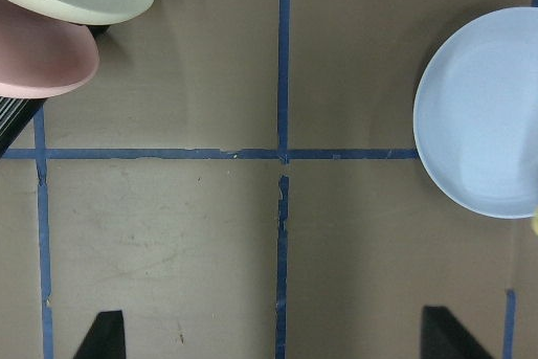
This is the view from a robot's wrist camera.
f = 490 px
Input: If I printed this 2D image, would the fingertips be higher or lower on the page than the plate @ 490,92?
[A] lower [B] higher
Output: [A] lower
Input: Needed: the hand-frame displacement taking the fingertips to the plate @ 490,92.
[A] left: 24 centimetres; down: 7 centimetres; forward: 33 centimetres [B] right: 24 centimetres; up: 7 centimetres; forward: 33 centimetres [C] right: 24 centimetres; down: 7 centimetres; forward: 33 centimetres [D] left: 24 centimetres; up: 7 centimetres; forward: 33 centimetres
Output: [B] right: 24 centimetres; up: 7 centimetres; forward: 33 centimetres
